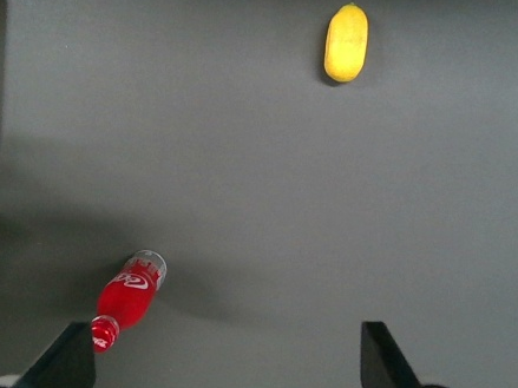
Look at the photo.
required lateral move for the red bottle seen at <130, 298>: left
the red bottle seen at <130, 298> forward separation from the jaw tips along the approach axis: 30.9 centimeters
